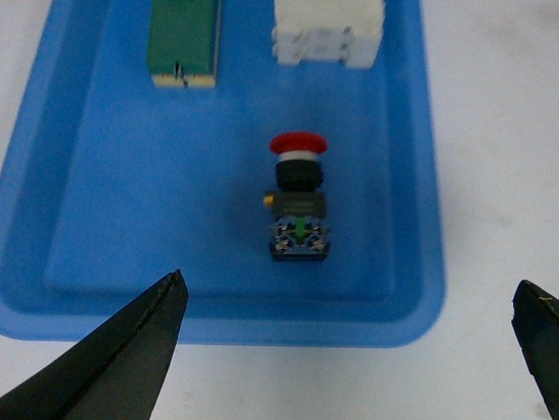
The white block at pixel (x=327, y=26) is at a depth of eleven inches.
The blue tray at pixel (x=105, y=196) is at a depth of eleven inches.
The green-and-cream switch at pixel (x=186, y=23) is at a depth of eleven inches.
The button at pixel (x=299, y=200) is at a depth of nine inches.
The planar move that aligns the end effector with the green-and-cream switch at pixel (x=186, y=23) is four inches left and one inch up.
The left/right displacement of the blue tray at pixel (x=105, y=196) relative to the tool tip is six inches left.
